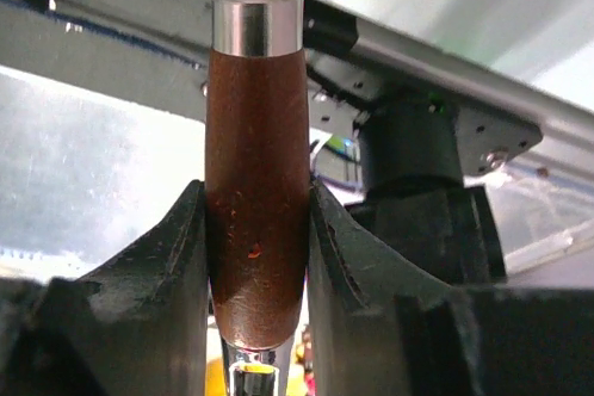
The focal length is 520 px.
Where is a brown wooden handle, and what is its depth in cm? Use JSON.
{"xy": [255, 128], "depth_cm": 11.5}
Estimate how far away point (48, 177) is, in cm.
45.1
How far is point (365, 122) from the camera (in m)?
0.34
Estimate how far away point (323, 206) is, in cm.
11.6
